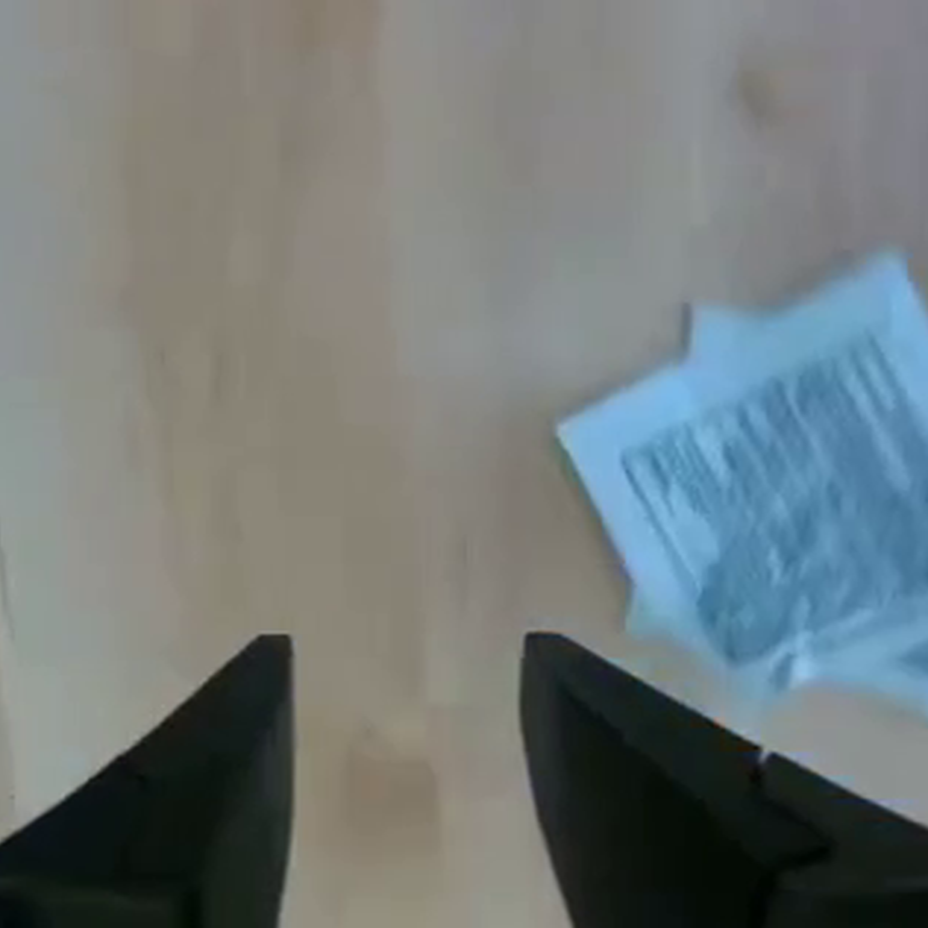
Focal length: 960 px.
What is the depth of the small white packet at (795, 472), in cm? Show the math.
Physical span ≈ 4.7 cm
Opposite edges: (736, 357), (890, 654)
Span in the image = √((890 − 736)² + (654 − 357)²) = 335 px
Distance from the camera = focal length × physical span / span in the image = 960 × 4.7 / 335 = 13.5 cm
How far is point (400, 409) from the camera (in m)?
0.152
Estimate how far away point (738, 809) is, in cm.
6.6
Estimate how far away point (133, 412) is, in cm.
16.8
